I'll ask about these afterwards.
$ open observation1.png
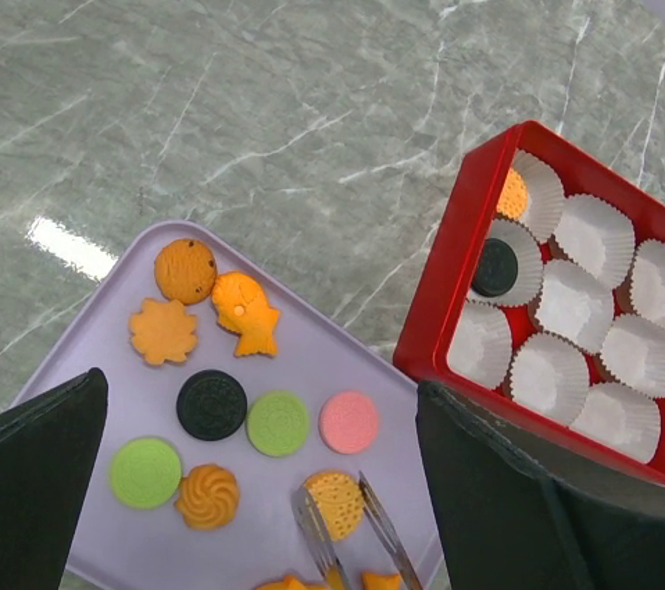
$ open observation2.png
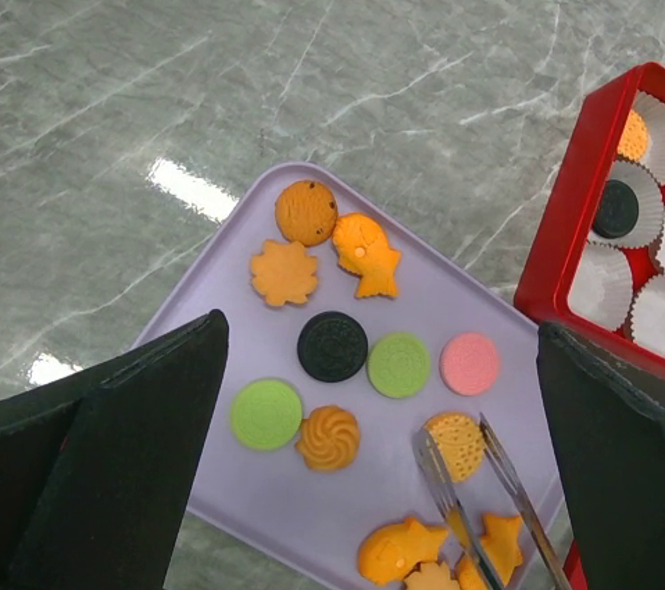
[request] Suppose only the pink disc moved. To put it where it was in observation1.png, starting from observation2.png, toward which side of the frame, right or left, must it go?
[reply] Left.
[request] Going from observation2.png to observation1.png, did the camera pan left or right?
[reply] Right.
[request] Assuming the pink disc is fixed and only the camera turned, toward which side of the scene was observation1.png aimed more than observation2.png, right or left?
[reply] Right.
